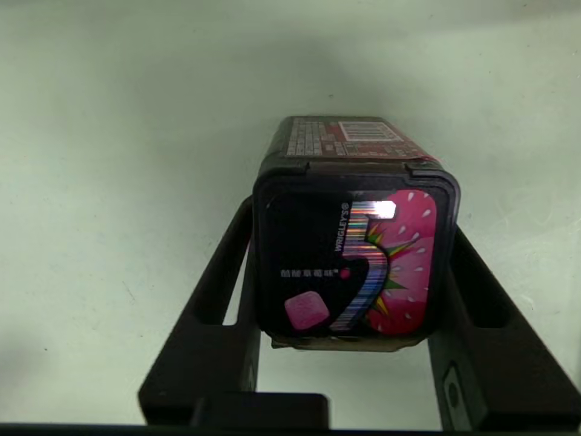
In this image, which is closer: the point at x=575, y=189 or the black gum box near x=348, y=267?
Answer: the black gum box near x=348, y=267
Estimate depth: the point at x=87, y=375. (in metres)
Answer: around 0.236 metres
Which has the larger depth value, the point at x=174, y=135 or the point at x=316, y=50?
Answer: the point at x=174, y=135
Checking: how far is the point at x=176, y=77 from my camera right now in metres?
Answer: around 0.157 metres
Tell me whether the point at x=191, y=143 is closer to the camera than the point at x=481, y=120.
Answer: no
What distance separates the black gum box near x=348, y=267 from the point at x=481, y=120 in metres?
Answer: around 0.087 metres
